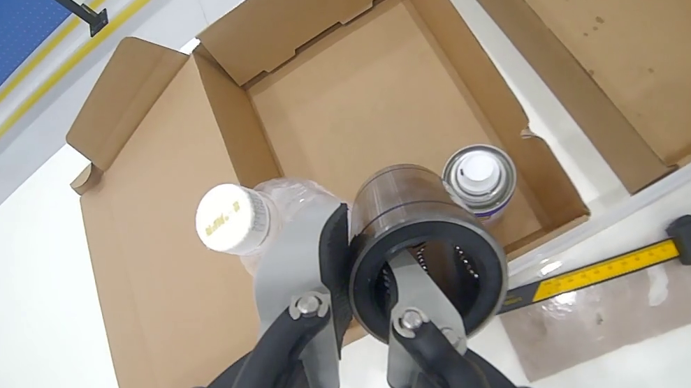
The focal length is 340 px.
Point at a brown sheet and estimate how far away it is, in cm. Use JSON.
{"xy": [647, 310], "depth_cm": 24.5}
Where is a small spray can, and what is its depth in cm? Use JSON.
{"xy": [480, 178], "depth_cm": 18.1}
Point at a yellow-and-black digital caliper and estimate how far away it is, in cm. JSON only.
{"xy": [647, 257], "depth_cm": 24.3}
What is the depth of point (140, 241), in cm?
36.2
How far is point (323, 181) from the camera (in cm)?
33.5
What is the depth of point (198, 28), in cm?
155.8
